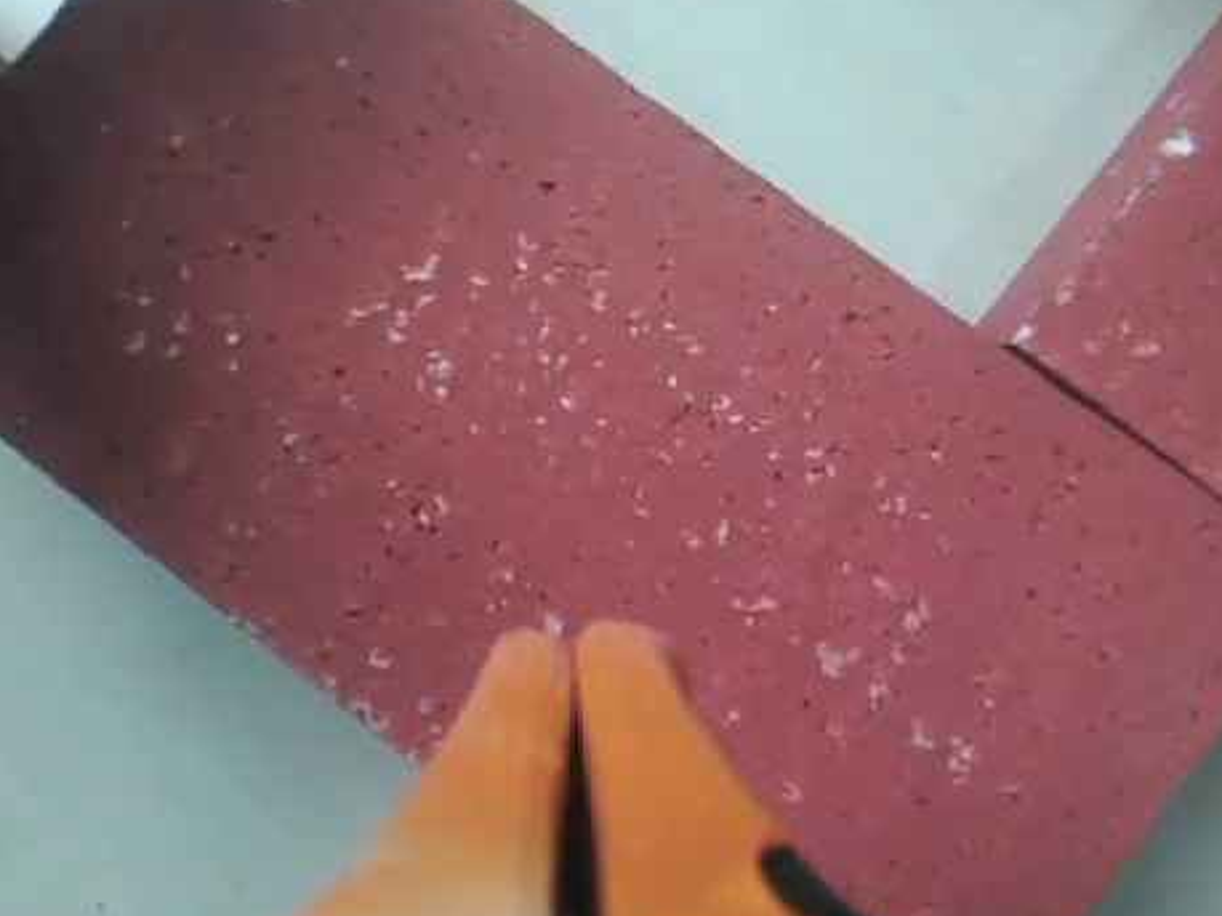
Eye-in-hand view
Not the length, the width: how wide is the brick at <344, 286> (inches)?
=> Approximately 4.5 in.
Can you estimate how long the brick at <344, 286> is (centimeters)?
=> Approximately 23.3 cm.
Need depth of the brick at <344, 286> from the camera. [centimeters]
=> Approximately 23.0 cm.
